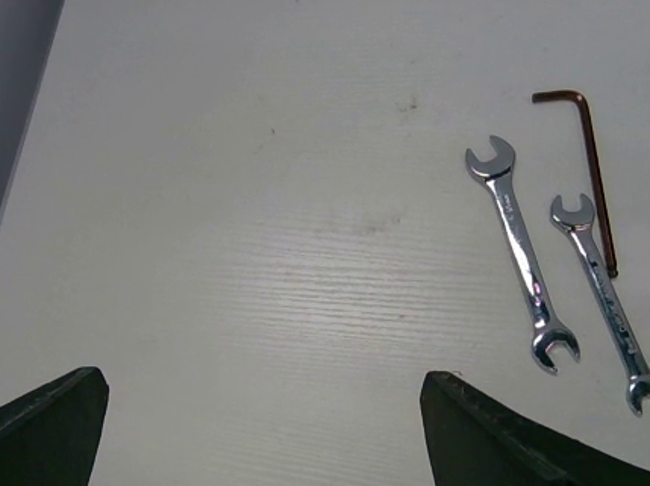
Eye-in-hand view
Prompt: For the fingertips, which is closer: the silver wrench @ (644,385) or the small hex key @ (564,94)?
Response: The silver wrench, it's closer.

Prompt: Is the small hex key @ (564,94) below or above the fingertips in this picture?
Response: In the picture, the small hex key @ (564,94) is above the fingertips.

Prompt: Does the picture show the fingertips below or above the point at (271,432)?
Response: The fingertips appear above the point at (271,432) in the picture.

